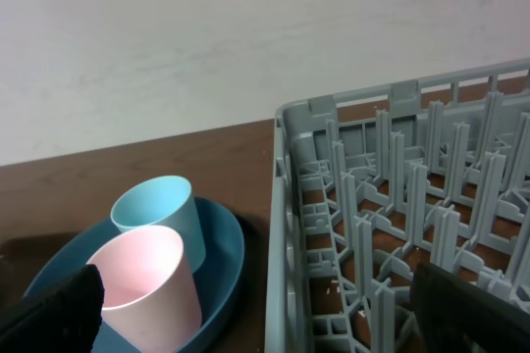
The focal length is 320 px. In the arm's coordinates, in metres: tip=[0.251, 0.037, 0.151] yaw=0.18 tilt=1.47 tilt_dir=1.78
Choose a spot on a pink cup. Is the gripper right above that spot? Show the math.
Pink cup: at (150, 309)
Going straight down, the gripper lands: below the image
Offset right in the image: about -0.082 m
Offset up in the image: about 0.062 m
Image right, in the arm's axes = (cos(yaw), sin(yaw)) = (cos(0.18), sin(0.18)) = (0.984, 0.179)
Image up, in the arm's axes = (-sin(yaw), cos(yaw)) = (-0.179, 0.984)
Move = offset right * image right + offset up * image up = -0.082 * (0.984, 0.179) + 0.062 * (-0.179, 0.984) = (-0.092, 0.046) m
Goal = tip + move = (0.251, 0.037) + (-0.092, 0.046) = (0.159, 0.083) m
Length of the move = sqrt((-0.092)^2 + 0.046^2) = 0.103 m
Lined up (within 0.02 m)? 0.103 >= 0.02, so no
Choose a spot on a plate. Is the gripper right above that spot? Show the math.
Plate: at (218, 275)
Going straight down, the gripper lands: below the image
Offset right in the image: about -0.069 m
Offset up in the image: about 0.151 m
Image right, in the arm's axes = (cos(yaw), sin(yaw)) = (cos(0.18), sin(0.18)) = (0.984, 0.179)
Image up, in the arm's axes = (-sin(yaw), cos(yaw)) = (-0.179, 0.984)
Move = offset right * image right + offset up * image up = -0.069 * (0.984, 0.179) + 0.151 * (-0.179, 0.984) = (-0.095, 0.136) m
Goal = tip + move = (0.251, 0.037) + (-0.095, 0.136) = (0.156, 0.173) m
Length of the move = sqrt((-0.095)^2 + 0.136^2) = 0.166 m
Lined up (within 0.02 m)? 0.166 >= 0.02, so no
